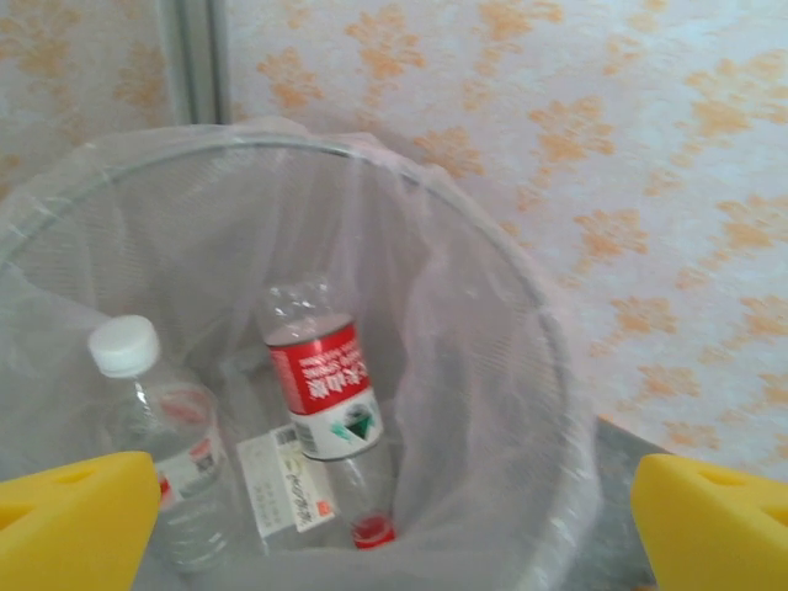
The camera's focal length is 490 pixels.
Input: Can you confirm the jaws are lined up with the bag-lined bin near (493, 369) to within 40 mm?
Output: nope
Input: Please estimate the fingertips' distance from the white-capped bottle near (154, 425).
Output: 229 mm
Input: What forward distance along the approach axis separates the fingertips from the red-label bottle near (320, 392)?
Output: 199 mm
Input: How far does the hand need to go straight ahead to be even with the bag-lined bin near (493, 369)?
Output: 151 mm
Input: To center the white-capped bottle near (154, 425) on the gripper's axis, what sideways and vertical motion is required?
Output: left: 137 mm, down: 114 mm
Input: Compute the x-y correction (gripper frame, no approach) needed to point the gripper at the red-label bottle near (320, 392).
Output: left: 50 mm, down: 131 mm
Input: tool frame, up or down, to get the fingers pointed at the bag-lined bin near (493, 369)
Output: down
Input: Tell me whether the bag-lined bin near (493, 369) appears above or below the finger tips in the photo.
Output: above
